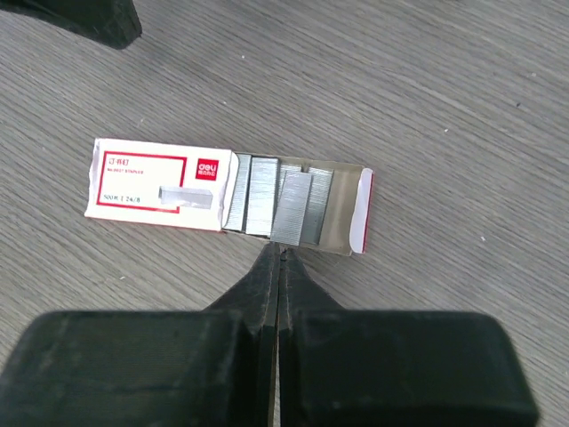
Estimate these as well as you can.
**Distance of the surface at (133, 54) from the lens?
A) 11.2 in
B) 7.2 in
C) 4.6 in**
B

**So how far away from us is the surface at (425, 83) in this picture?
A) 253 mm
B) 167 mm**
B

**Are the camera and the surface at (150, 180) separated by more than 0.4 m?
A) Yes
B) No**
B

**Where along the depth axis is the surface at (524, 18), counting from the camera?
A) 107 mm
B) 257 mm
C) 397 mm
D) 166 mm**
D

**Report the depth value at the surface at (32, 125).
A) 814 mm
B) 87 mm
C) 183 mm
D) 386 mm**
C

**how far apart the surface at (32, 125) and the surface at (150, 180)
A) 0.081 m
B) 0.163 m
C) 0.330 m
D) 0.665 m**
A

